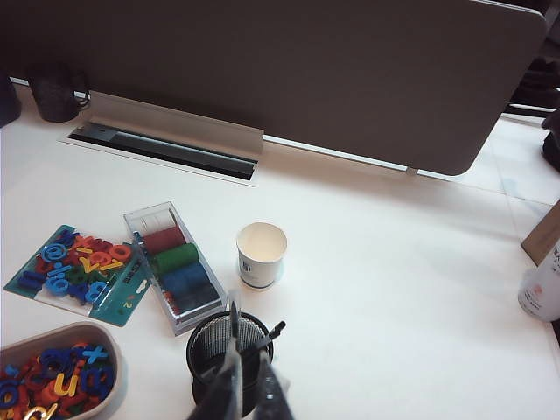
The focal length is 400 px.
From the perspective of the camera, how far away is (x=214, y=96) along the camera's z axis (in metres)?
0.799

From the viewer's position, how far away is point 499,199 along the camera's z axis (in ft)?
2.719

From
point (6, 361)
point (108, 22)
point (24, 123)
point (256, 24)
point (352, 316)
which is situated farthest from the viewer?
point (24, 123)

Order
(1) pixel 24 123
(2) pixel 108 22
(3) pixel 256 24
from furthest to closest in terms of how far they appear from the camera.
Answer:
(1) pixel 24 123 > (2) pixel 108 22 > (3) pixel 256 24

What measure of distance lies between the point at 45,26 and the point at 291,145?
531 millimetres

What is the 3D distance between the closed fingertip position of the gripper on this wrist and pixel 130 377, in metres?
0.456

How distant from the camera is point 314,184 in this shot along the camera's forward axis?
788 mm

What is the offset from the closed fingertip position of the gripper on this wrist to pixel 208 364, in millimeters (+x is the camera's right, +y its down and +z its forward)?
(-84, 153, 391)

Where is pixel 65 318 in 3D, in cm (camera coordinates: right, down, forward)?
(-28.8, 14.3, 52.4)

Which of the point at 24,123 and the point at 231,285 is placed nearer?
the point at 231,285

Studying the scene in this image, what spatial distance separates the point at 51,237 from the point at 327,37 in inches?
21.50

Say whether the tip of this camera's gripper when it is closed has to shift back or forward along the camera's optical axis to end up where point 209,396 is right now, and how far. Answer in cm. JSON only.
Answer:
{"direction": "back", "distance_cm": 1.7}

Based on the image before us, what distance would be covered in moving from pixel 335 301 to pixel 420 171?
407mm

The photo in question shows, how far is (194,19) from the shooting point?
0.697 meters

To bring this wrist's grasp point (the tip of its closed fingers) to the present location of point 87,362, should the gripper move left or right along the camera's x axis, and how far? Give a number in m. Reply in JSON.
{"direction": "left", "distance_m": 0.216}

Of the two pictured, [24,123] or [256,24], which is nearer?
[256,24]

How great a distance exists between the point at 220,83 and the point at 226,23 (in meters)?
0.118

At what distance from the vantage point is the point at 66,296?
1.791ft

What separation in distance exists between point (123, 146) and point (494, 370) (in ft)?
2.435

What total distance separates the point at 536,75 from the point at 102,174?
44.57 inches

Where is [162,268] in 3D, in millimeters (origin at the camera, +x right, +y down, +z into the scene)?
(-172, 83, 557)

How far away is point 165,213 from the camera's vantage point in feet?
2.049

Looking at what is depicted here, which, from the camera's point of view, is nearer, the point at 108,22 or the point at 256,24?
the point at 256,24

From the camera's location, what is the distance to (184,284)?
0.540 metres

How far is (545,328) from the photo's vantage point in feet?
2.004

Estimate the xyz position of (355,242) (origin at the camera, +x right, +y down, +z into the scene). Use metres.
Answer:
(0.122, 0.059, 0.688)

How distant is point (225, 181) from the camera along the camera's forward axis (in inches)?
29.81
